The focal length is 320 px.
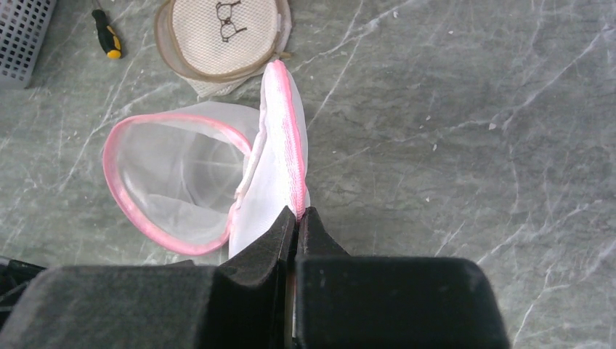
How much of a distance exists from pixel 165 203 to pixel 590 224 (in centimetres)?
50.5

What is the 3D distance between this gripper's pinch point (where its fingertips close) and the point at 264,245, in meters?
0.056

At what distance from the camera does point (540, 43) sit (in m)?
0.392

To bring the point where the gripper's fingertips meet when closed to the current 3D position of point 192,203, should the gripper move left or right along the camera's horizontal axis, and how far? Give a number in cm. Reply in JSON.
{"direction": "left", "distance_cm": 14.2}

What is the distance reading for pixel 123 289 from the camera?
0.104 feet

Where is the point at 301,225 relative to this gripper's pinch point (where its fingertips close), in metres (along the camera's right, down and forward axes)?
(0.001, 0.000, -0.033)

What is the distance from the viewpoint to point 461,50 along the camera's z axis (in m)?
0.407

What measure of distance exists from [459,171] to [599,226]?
0.170 m

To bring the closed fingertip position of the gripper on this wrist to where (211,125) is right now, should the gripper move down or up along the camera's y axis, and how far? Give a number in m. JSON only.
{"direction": "up", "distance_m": 0.065}

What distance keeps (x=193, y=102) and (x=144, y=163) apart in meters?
0.142

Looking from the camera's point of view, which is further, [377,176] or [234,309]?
[377,176]

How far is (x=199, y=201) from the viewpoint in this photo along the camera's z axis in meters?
0.394

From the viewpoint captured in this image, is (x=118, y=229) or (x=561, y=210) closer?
(x=561, y=210)

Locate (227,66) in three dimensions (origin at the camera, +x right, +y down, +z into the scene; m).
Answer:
(-0.116, -0.144, 0.423)

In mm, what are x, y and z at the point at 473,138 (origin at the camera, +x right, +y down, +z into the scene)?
(203, -44, 397)

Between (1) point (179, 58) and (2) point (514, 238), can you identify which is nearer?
(2) point (514, 238)

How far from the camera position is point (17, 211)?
0.492 meters

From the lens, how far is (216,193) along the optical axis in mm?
396

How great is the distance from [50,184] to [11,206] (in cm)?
7.7

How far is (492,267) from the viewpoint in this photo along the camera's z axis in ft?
1.256

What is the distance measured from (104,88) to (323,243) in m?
0.531

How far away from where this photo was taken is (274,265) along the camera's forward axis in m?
0.077

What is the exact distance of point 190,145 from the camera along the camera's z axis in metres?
0.385

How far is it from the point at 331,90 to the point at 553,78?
27.7cm

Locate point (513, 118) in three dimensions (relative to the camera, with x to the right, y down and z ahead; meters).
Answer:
(0.251, -0.069, 0.391)

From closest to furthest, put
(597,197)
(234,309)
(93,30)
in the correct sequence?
(234,309) < (597,197) < (93,30)

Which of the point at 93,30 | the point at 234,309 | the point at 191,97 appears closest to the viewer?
the point at 234,309
